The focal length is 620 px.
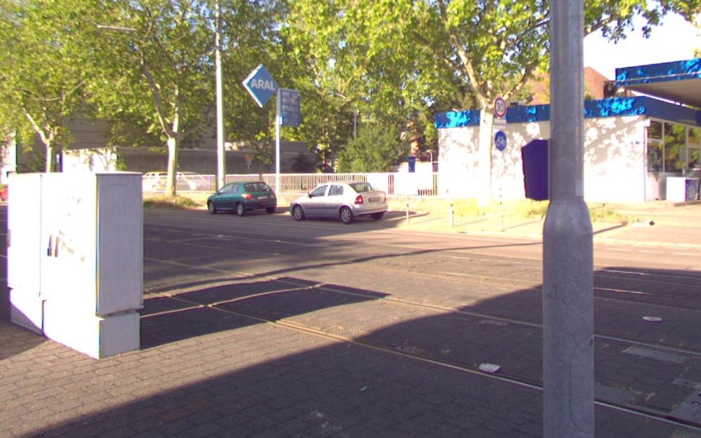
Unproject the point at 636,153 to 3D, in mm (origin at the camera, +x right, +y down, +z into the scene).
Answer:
(10571, -2334, 21951)

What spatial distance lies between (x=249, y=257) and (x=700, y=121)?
76.6 ft

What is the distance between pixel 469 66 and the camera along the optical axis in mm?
20529

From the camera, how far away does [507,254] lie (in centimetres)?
1097

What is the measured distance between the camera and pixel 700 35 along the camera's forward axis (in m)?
56.4

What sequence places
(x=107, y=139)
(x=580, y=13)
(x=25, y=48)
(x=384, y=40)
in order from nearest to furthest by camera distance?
(x=580, y=13) < (x=384, y=40) < (x=25, y=48) < (x=107, y=139)

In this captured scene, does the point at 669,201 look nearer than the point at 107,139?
Yes

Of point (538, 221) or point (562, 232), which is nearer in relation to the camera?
point (562, 232)

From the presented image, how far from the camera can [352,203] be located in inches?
832

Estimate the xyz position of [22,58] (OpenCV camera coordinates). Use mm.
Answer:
(-22299, -10752, 43499)

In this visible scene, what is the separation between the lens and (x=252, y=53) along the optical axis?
34.8m

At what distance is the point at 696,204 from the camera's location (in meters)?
22.3

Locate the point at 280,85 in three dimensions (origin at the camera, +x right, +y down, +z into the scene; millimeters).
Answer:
(-4056, -7678, 36471)

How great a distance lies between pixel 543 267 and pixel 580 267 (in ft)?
1.83

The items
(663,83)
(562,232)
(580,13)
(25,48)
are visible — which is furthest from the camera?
(25,48)

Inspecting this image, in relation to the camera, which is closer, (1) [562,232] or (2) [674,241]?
(2) [674,241]

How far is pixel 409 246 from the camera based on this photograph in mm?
12515

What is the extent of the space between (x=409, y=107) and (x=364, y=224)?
37.4m

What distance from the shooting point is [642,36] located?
763 inches

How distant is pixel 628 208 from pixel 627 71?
4965 mm

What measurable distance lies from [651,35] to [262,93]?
18.3m

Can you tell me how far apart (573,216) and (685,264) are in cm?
922

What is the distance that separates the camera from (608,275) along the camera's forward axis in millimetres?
8201
